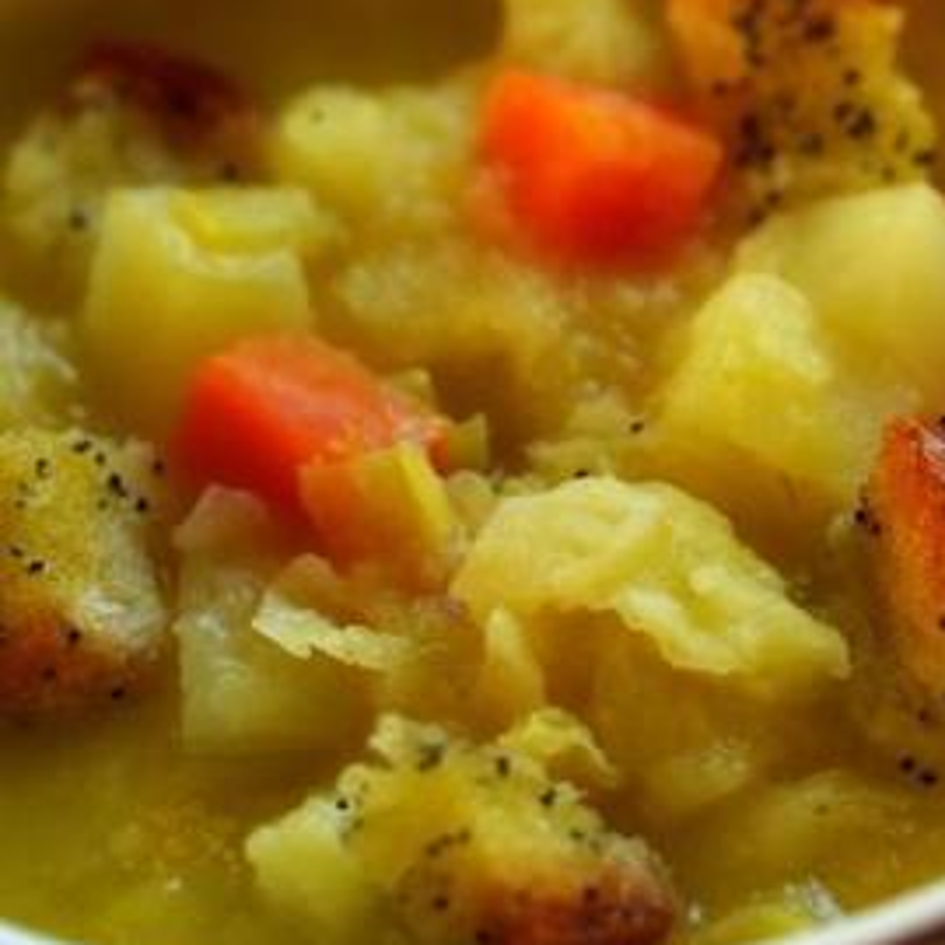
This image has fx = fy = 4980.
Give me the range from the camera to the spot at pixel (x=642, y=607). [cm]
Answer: 32.4
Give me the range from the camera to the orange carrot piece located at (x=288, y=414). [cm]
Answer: 34.4
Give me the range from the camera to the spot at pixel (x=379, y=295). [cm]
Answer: 36.1
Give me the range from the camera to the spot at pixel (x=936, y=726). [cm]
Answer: 32.7
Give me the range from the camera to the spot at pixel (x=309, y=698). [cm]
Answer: 32.9
